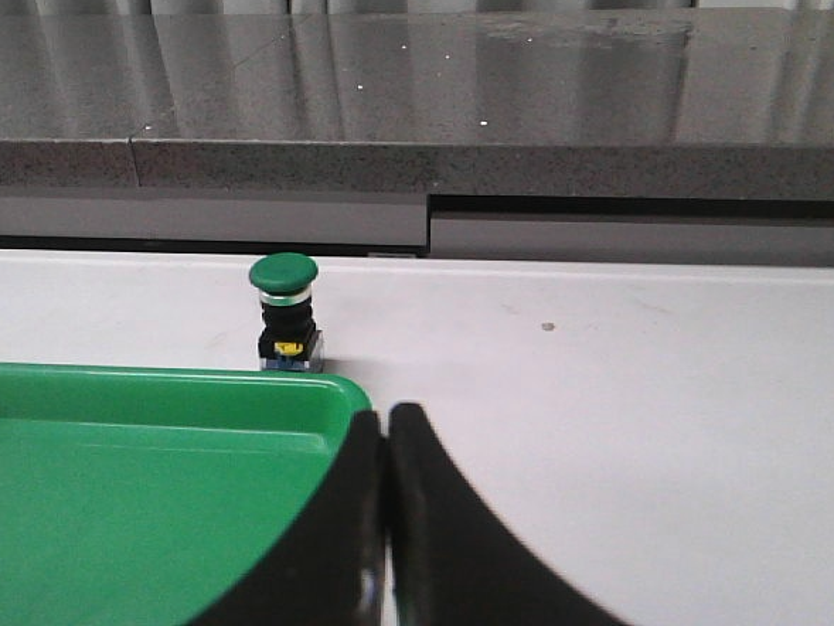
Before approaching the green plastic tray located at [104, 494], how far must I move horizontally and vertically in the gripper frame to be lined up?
13.9 centimetres to the left, then 15.2 centimetres down.
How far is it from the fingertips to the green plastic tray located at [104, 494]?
27.7 centimetres.
